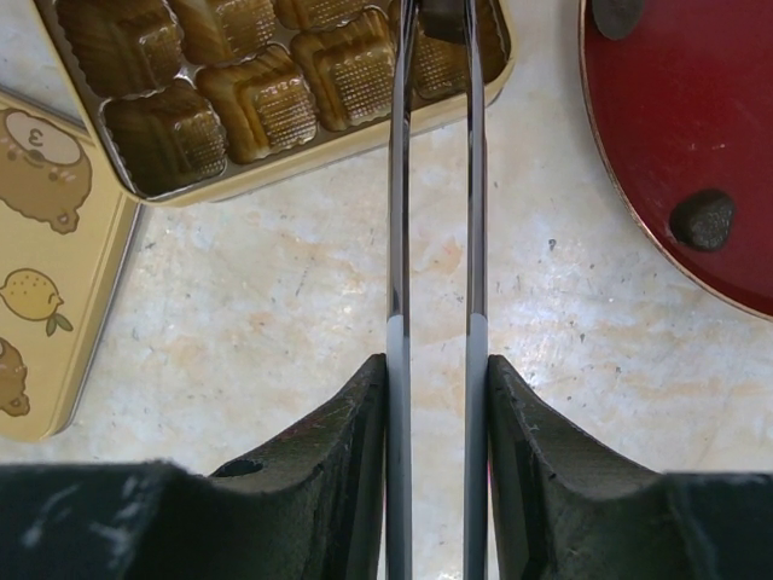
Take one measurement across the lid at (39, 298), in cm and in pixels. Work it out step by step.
Actual size ≈ 18.1 cm
Endpoints: (39, 111), (39, 439)
Size in pixels = 439 − 111 = 328 px
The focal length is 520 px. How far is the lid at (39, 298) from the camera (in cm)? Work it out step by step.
Distance = focal length × actual size ÷ size in pixels = 520 × 18.1 ÷ 328 = 28.7 cm
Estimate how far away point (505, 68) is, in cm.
21.4
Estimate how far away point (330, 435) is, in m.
0.087
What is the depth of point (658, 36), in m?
0.261
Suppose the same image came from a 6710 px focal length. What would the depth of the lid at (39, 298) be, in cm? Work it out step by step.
Distance = focal length × actual size ÷ size in pixels = 6710 × 18.1 ÷ 328 = 370.3 cm
